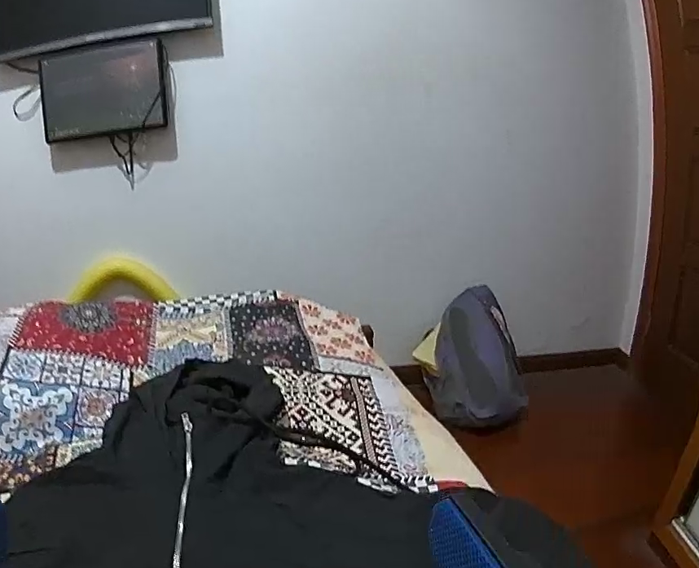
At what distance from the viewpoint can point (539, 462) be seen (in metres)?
1.42

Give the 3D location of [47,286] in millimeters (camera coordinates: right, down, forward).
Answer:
(-998, -16, 1473)

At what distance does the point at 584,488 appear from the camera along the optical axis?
130.5cm

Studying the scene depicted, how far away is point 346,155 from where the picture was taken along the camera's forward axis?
159.6cm

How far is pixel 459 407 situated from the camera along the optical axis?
154.7 cm

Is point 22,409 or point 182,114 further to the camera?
point 182,114

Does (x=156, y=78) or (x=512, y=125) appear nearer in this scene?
(x=156, y=78)

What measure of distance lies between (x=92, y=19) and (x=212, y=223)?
2.519 feet

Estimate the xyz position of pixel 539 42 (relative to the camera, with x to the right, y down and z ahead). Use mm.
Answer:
(756, -895, 1635)

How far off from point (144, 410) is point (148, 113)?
1.07 m

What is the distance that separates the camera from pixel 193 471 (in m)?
0.49

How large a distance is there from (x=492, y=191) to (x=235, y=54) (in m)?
0.97

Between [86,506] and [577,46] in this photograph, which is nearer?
[86,506]

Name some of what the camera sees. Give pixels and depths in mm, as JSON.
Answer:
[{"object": "bed", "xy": [84, 358], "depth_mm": 734}]

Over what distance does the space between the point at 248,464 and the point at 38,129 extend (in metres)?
1.37

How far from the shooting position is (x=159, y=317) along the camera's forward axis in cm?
90.4

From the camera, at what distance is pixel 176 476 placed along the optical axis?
0.48m

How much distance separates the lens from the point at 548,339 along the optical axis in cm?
198.9
